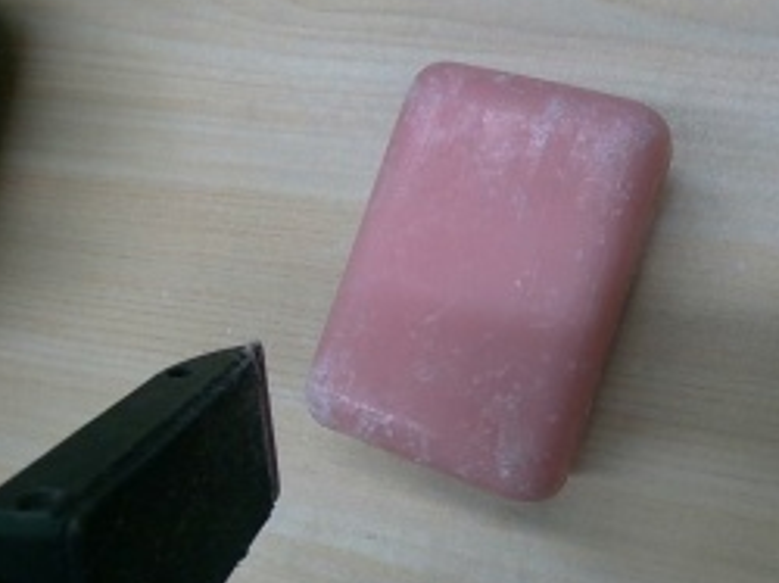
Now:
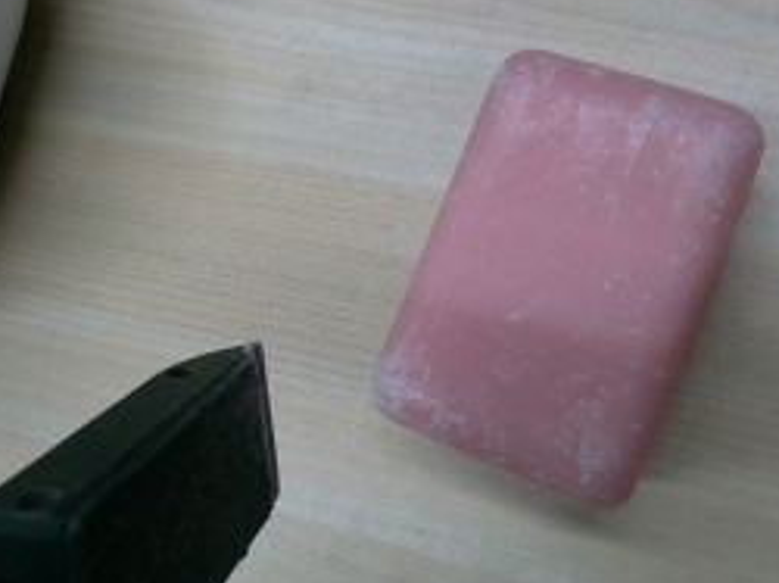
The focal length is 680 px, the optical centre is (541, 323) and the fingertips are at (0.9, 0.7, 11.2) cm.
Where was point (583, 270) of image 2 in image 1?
[494, 269]
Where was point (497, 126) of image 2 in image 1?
[409, 137]
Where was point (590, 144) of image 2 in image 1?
[496, 148]
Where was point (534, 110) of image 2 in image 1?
[443, 119]
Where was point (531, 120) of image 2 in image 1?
[440, 128]
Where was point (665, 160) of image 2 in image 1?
[567, 158]
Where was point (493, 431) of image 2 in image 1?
[416, 431]
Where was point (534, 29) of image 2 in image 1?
[461, 43]
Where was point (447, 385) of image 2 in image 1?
[371, 388]
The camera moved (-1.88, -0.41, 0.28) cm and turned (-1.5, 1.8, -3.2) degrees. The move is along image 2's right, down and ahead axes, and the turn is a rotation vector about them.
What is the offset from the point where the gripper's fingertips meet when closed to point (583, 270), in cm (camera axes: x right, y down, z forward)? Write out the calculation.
In image 1: (494, 269)
Lens distortion: small
Corrected for the turn = (494, 269) rotated by (1.5, -1.8, 3.2) degrees = (476, 248)
Disparity in x = 476 − 583 = -107 px
Pixels from centre = 476 − 541 = -65 px
Depth = (focal length × move right − pixels from centre × move ahead) ÷ disparity = (680 × (-1.88) − (-65) × 0.28) ÷ (-107) = (-1278.4 − (-18.2)) ÷ (-107) = -1260.2 ÷ (-107) = 11.8 cm
Right of the camera = (x − centre x) × depth ÷ focal length = (583 − 541) × 11.8 ÷ 680 = 0.7 cm
Down from the camera = (y − centre y) × depth ÷ focal length = (270 − 323) × 11.8 ÷ 680 = -0.9 cm
From the fingertips = (right, down, depth) − fingertips = (0.7, -0.9, 11.8) − (0.9, 0.7, 11.2) = (-0.2, -1.6, 0.6) cm
Between the fingers? maybe
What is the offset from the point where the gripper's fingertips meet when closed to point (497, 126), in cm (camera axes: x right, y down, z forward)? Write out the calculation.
In image 1: (409, 137)
Lens distortion: small
Corrected for the turn = (409, 137) rotated by (1.5, -1.8, 3.2) degrees = (397, 109)
Disparity in x = 397 − 497 = -100 px
Pixels from centre = 397 − 541 = -144 px
Depth = (focal length × move right − pixels from centre × move ahead) ÷ disparity = (680 × (-1.88) − (-144) × 0.28) ÷ (-100) = (-1278.4 − (-40.32)) ÷ (-100) = -1238.08 ÷ (-100) = 12.4 cm
Right of the camera = (x − centre x) × depth ÷ focal length = (497 − 541) × 12.4 ÷ 680 = -0.8 cm
Down from the camera = (y − centre y) × depth ÷ focal length = (126 − 323) × 12.4 ÷ 680 = -3.6 cm
From the fingertips = (right, down, depth) − fingertips = (-0.8, -3.6, 12.4) − (0.9, 0.7, 11.2) = (-1.7, -4.3, 1.2) cm
Between the fingers? no
